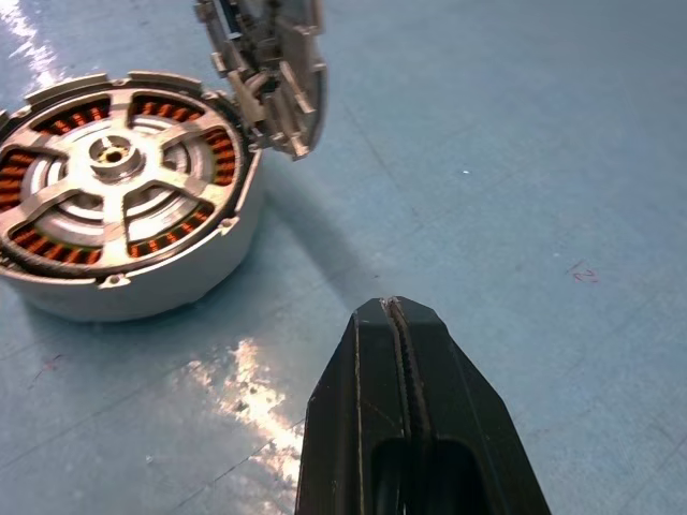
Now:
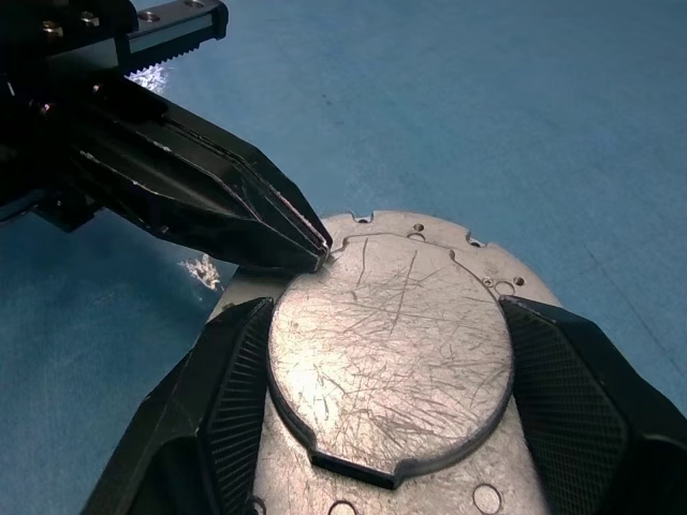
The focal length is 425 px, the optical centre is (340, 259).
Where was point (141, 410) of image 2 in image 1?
on the gripper
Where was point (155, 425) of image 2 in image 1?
on the gripper
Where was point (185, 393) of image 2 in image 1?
on the gripper
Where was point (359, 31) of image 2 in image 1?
out of view
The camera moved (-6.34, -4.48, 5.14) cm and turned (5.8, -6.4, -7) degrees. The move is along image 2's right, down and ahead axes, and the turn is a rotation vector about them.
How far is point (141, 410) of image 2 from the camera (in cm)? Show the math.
In image 1: it moves with the camera, so can't triangulate
Depth by eye ≈ 6.5 cm
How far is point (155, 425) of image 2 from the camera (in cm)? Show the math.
In image 1: it moves with the camera, so can't triangulate
Depth by eye ≈ 6.2 cm
